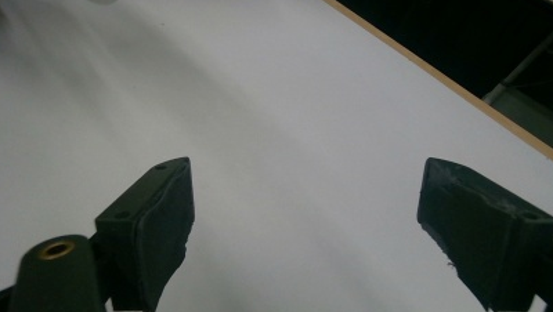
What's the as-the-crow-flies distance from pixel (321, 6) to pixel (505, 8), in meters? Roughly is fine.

1.31 meters.

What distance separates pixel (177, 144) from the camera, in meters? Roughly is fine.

0.19 meters.

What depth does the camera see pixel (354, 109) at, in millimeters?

282 millimeters.

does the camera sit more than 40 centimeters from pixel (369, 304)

Nope.

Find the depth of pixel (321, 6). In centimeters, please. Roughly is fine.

46 centimeters.

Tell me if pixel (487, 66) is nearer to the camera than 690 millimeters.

Nope.

